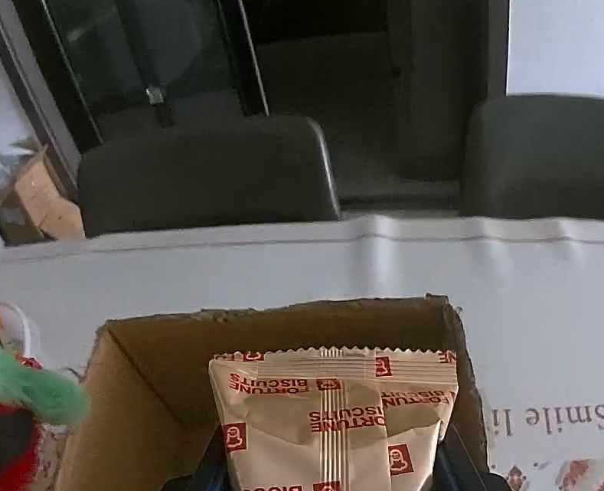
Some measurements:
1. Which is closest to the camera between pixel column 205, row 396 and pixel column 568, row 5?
pixel column 205, row 396
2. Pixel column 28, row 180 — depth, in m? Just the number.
1.51
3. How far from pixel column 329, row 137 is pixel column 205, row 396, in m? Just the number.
1.86
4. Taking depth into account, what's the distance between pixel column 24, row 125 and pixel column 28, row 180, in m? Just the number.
0.21
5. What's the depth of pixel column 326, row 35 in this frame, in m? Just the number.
2.97
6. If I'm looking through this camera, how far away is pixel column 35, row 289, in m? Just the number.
0.59
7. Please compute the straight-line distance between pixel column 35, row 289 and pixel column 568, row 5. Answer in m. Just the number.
1.33
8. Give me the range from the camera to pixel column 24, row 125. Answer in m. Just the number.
1.49
